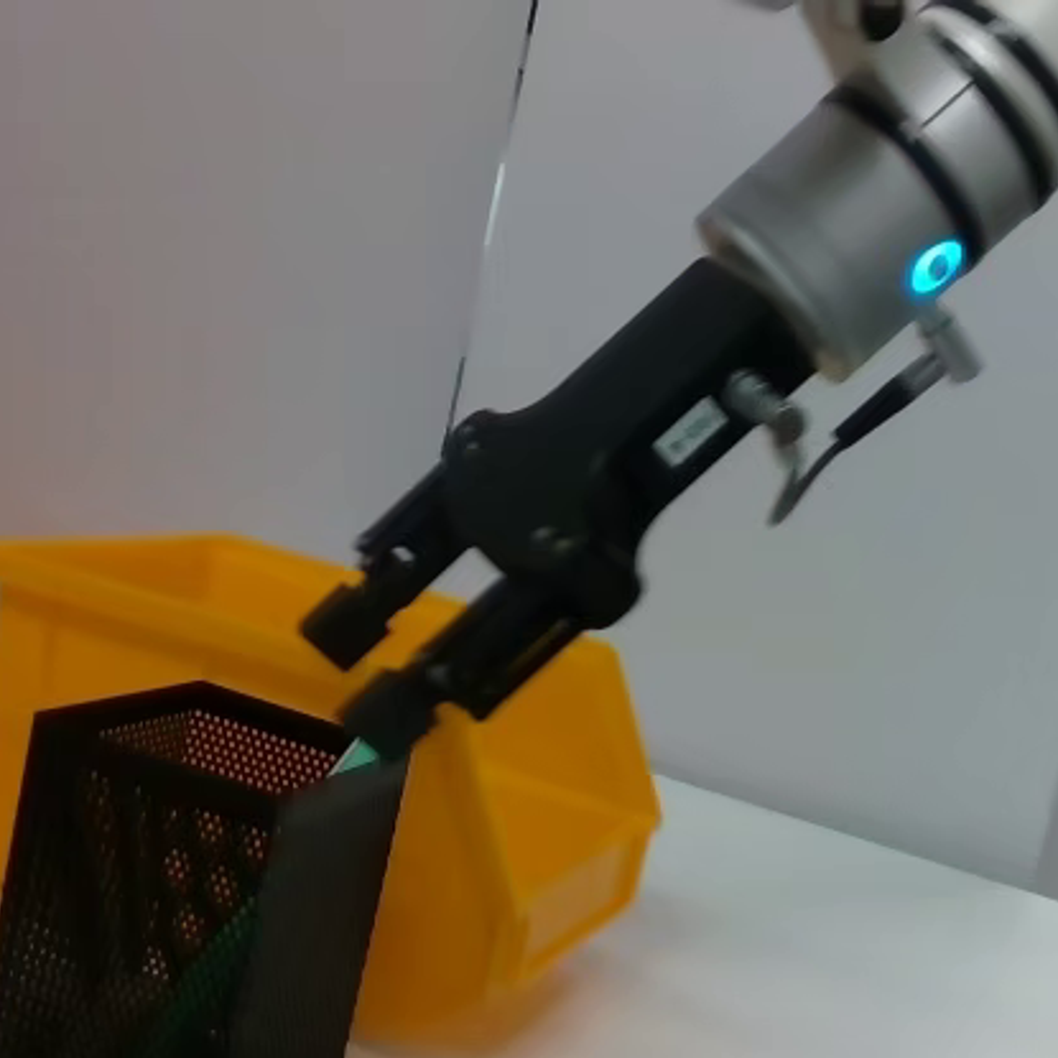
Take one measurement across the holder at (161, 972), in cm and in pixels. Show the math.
True size ≈ 9.7 cm
Edge pixels: (0, 905), (359, 983)
Apparent size = √((359 - 0)² + (983 - 905)²) = 367 px
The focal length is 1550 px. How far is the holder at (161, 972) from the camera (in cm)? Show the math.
Distance = focal length · true size / apparent size = 1550 · 9.7 / 367 = 41.0 cm
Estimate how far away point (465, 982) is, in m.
0.484
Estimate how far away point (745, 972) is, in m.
0.629
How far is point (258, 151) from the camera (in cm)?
70.9
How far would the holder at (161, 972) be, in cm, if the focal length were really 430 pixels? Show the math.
Distance = focal length · true size / apparent size = 430 · 9.7 / 367 = 11.4 cm
